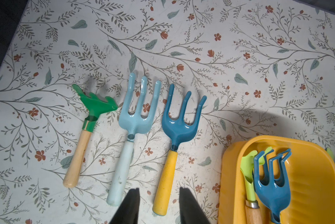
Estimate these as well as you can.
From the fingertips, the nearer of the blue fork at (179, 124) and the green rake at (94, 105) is the blue fork.
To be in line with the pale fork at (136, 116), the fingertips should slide 4.0 cm to the left.
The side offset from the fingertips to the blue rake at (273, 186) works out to 21.1 cm to the right.
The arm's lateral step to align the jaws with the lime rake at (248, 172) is 17.0 cm to the right.
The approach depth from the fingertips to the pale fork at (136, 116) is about 16.6 cm.
